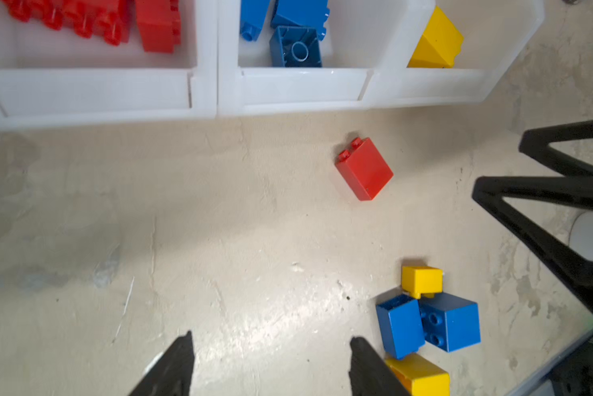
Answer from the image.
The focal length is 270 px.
If a cursor that belongs on the blue brick seen at (300, 9) sat on the yellow brick seen at (424, 378) instead, which way would it be off, right or left?
[A] left [B] right
-> B
Suppose the picture is reflected across a vertical line. Would the blue brick seen at (300, 9) then sit to the left or right of the yellow brick seen at (424, 378)?
[A] left [B] right
-> B
Printing this photo line by line beginning at the top, would the yellow brick seen at (424, 378) start printing earlier than the blue brick seen at (300, 9)?
[A] no [B] yes
-> A
If fog creeps into the image from the bottom edge, which of the yellow brick seen at (424, 378) or the blue brick seen at (300, 9) is swallowed first?
[A] the yellow brick [B] the blue brick
-> A
